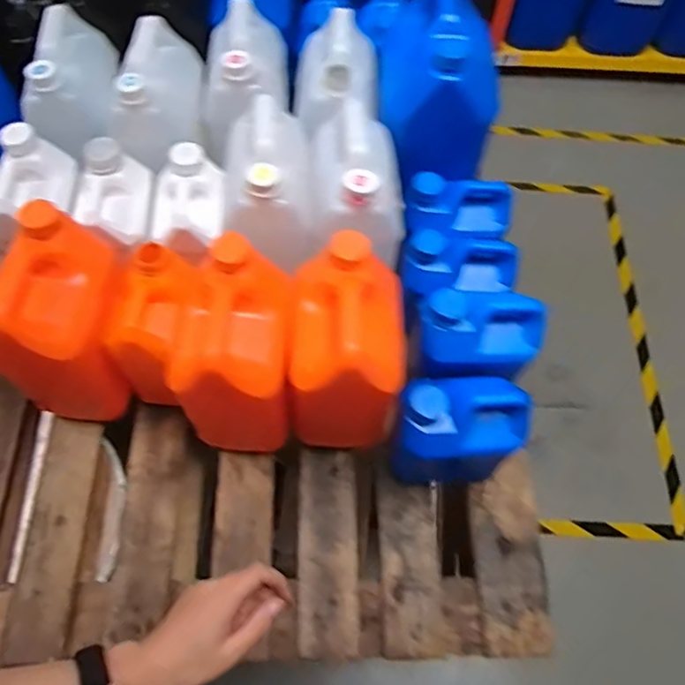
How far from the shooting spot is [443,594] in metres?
0.772

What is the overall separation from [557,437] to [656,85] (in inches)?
63.07

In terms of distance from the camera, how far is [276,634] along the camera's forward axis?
2.462ft

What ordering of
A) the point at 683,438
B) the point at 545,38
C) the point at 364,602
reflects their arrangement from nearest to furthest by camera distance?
the point at 364,602
the point at 683,438
the point at 545,38

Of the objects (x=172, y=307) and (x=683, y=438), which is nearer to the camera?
(x=172, y=307)

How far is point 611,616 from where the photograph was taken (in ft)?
4.459

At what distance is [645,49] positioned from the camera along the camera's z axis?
2.105m

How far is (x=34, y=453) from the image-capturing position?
877mm

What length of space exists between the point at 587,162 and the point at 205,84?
5.233 ft

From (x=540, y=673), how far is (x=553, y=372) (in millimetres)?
759

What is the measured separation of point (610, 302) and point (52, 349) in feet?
5.442

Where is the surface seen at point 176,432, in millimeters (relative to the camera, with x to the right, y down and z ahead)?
(-247, 135, 860)

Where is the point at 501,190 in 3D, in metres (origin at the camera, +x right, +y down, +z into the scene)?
(0.234, -0.223, 0.846)

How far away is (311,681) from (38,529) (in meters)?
0.808

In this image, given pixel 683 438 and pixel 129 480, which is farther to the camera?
pixel 683 438

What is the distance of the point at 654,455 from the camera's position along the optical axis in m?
1.505

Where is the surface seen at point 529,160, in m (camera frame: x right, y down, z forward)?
(0.678, -0.662, 2.095)

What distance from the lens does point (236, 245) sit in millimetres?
665

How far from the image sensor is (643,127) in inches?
95.47

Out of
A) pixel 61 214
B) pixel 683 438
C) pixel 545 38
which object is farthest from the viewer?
pixel 545 38

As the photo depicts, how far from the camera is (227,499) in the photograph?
0.831 m

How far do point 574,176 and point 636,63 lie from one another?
53.4 cm

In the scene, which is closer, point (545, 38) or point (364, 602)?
point (364, 602)
